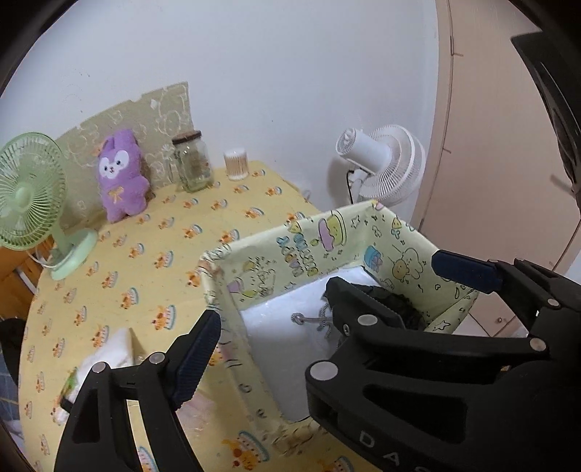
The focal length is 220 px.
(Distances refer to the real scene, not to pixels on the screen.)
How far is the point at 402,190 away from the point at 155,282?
0.641 m

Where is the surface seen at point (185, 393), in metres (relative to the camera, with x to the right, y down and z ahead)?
(-0.041, 0.053, 0.065)

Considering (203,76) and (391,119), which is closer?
(203,76)

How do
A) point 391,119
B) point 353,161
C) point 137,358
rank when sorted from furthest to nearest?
point 391,119 → point 353,161 → point 137,358

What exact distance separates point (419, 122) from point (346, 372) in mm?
1166

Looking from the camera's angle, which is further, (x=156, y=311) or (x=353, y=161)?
(x=353, y=161)

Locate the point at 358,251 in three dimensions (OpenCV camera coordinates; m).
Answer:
(0.080, -0.003, 0.267)

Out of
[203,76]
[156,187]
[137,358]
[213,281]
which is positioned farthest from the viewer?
[156,187]

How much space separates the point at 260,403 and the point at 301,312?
140 mm

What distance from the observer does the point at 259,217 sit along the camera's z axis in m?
0.393

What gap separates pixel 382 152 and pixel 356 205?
0.490 meters

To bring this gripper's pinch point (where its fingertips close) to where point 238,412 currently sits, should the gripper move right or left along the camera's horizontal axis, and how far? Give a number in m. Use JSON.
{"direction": "left", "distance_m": 0.051}

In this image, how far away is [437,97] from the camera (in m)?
0.695

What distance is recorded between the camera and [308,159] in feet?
2.356

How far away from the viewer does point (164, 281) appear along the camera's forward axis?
0.290 meters

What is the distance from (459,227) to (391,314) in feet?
3.791

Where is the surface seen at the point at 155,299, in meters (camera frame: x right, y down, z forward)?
(-0.191, 0.064, 0.266)

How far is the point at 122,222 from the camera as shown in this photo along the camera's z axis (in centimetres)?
42.5

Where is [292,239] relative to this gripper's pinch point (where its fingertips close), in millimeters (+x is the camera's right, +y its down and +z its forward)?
(0, -48, 78)

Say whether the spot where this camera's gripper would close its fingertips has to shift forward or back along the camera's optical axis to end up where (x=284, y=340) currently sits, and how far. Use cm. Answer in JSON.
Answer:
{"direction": "forward", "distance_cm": 8.5}

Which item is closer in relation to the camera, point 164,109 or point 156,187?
point 164,109

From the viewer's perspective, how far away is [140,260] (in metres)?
0.325

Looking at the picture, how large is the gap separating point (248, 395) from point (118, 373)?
67 millimetres

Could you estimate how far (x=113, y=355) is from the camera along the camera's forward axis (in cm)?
15.7

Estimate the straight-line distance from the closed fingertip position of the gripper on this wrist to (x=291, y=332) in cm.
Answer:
10.2

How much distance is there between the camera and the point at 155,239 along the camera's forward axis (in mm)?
366

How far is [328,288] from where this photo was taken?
117mm
